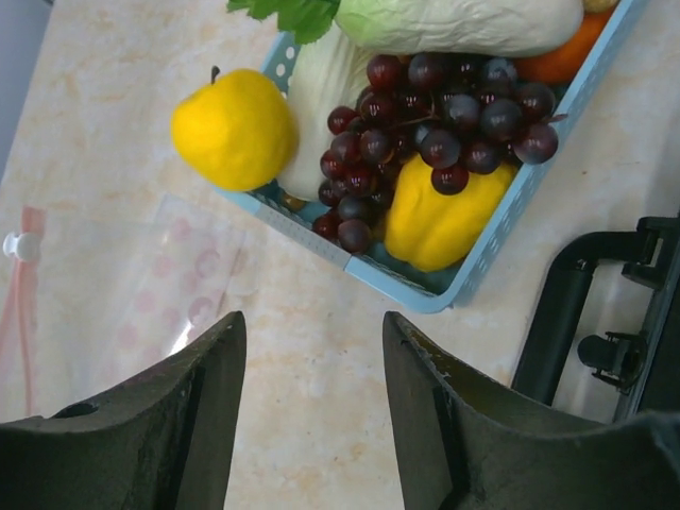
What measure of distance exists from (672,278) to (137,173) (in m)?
0.486

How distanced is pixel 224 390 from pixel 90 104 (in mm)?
584

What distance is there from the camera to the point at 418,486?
96mm

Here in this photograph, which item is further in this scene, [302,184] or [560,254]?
[302,184]

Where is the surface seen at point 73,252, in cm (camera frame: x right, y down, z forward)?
(-30.9, -0.3, 52.1)

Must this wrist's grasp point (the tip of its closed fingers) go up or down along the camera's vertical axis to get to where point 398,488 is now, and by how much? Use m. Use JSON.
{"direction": "down", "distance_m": 0.140}

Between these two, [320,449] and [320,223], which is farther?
[320,449]

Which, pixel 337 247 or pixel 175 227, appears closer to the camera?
pixel 337 247

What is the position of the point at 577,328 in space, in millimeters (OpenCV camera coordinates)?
(145, 45, 283)

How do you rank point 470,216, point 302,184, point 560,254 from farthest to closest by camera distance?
1. point 302,184
2. point 560,254
3. point 470,216

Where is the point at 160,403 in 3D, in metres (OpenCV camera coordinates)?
(-0.030, 0.025, 0.076)

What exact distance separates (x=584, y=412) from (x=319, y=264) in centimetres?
21.3

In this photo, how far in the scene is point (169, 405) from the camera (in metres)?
0.076

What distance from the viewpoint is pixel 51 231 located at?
21.57 inches

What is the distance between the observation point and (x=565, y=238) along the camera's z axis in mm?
306

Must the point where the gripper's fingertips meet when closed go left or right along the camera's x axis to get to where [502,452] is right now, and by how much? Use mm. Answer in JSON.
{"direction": "right", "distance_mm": 27}

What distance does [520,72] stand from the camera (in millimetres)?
267

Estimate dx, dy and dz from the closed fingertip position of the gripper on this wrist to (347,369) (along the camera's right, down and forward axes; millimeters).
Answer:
(14, 66, 202)

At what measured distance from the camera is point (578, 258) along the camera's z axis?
0.281 metres

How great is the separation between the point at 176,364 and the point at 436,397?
0.055m

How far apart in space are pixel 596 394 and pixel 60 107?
2.224ft

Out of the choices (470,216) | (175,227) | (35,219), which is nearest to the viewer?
(470,216)

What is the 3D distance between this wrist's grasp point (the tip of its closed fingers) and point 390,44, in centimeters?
15.3

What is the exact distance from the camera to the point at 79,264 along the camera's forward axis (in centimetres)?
51.2

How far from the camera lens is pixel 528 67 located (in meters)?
0.263

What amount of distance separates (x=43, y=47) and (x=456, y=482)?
2.661 ft

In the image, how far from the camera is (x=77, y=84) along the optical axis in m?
0.591
